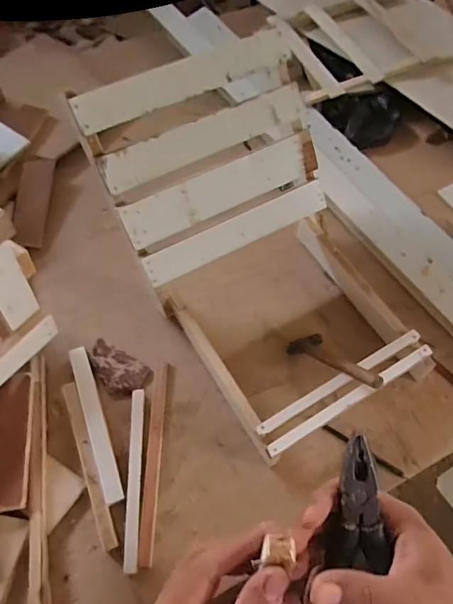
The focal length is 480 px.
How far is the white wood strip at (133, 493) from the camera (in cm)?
67.5
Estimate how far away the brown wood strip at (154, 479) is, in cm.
69.1
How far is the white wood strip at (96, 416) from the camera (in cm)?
70.4
